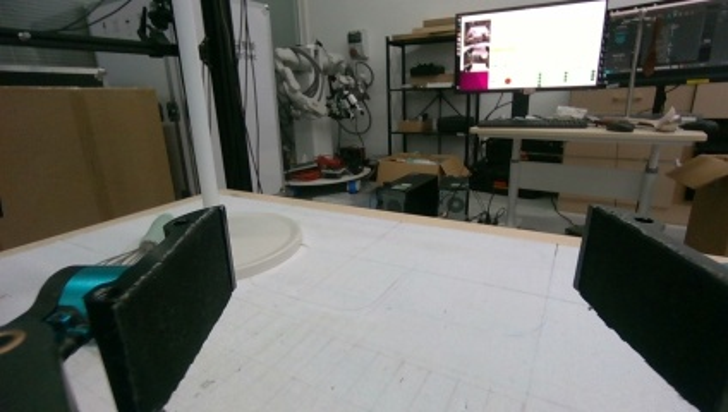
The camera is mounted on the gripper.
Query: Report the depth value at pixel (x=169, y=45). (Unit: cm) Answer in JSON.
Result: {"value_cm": 124.4}
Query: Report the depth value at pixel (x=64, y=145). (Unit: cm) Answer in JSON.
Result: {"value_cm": 162.7}
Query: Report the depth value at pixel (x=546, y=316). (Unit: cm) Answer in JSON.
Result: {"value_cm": 30.2}
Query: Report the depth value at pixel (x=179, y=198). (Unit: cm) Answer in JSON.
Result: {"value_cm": 222.2}
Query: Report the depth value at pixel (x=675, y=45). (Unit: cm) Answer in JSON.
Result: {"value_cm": 241.5}
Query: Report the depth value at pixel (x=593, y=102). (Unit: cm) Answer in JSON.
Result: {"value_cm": 217.9}
